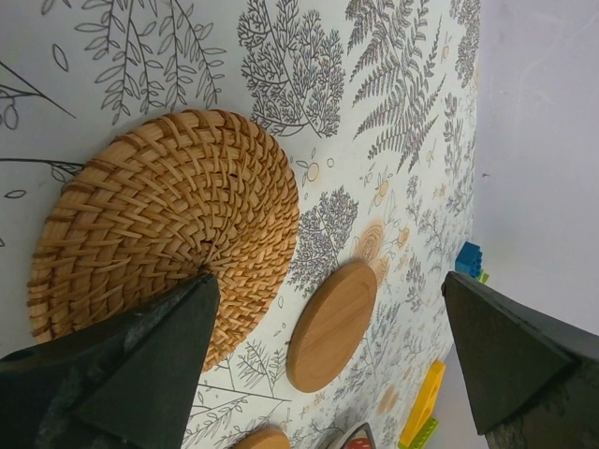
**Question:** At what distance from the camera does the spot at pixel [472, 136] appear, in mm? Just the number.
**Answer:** 365

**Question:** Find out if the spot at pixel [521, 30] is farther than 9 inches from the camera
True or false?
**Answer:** True

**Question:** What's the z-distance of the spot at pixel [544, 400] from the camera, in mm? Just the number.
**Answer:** 76

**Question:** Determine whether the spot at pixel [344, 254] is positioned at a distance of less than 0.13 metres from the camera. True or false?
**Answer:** False

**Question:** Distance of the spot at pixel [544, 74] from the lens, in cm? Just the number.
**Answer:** 30.7

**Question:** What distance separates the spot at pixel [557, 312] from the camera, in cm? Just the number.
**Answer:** 59.3

